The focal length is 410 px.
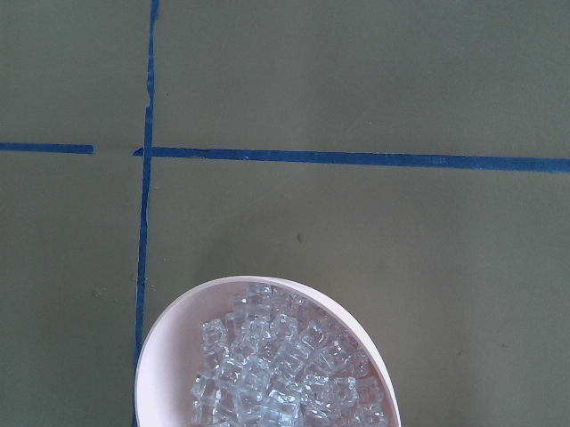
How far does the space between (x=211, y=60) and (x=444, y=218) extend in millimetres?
260

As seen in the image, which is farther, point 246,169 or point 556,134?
point 246,169

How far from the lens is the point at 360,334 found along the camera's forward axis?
27.5 cm

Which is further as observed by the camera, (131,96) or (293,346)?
(131,96)

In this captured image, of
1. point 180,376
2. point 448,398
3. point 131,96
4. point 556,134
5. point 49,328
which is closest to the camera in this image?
point 556,134

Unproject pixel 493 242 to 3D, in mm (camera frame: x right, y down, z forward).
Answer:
(161, 23, 318)

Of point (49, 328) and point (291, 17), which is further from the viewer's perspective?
point (49, 328)

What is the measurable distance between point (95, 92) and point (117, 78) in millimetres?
32

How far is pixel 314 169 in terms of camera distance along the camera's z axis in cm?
36.6

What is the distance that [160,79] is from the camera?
419mm

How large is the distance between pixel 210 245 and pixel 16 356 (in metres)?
0.312

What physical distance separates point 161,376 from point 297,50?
30.5cm

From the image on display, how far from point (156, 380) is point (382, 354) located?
0.189 meters

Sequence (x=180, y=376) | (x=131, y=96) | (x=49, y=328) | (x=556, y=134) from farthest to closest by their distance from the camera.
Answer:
(x=49, y=328), (x=131, y=96), (x=180, y=376), (x=556, y=134)

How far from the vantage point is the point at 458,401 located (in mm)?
330

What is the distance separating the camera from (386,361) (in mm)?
349

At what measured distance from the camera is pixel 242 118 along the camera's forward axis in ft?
1.275

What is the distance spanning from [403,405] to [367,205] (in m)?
0.170

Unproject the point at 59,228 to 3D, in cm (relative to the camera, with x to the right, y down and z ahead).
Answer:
(-26.1, 1.8, 47.4)

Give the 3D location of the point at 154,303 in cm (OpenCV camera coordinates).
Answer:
(-13.8, 9.6, 43.1)

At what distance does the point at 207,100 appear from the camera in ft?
1.316

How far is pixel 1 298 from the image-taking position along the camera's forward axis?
20.13 inches

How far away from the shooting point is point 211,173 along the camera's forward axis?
402 mm
